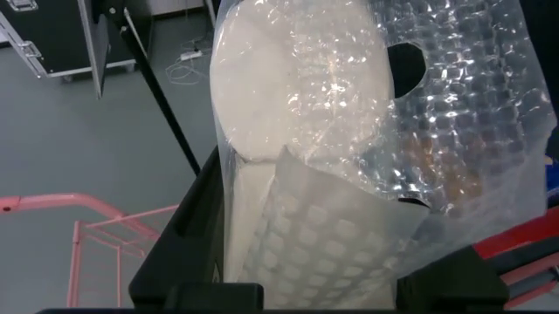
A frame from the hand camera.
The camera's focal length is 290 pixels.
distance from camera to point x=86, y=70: 1763 millimeters.
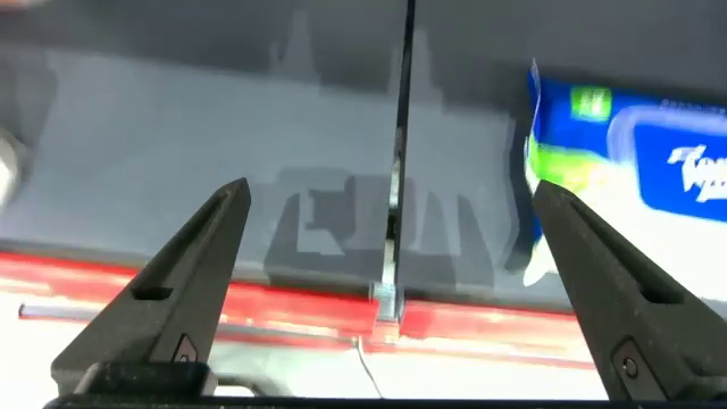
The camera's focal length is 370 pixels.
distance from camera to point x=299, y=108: 258 millimeters.
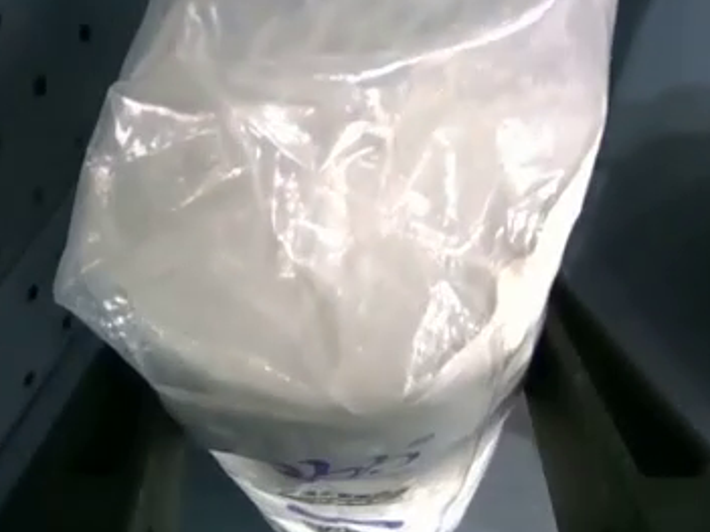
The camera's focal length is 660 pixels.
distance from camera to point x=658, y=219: 259 millimeters.
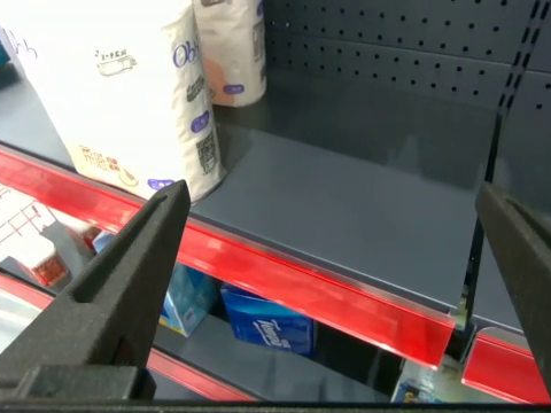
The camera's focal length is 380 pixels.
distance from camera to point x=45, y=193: 448 millimeters.
